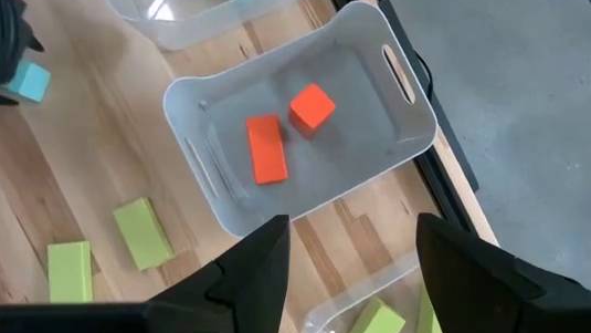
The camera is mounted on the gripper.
**Which has fewer pixel columns between it and the image's left edge: the lime green bar at 136,219 or the orange bar at 262,125?
(a) the orange bar (b) the lime green bar**
(b)

**To push the lime green bar at 136,219 aside, should the gripper travel along the right or left part of the frame?
(a) left (b) right**
(a)

**Suppose someone nudged the orange bar at 262,125 farther from the gripper. In the camera's view, would it shift right or left?
(a) left (b) right**
(a)

